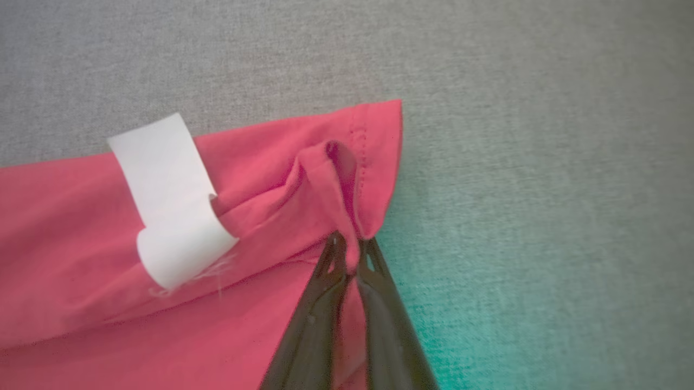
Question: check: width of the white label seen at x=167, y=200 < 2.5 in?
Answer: yes

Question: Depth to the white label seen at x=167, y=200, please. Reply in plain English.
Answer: From the viewpoint of this photo, the white label seen at x=167, y=200 is 9.1 cm away.

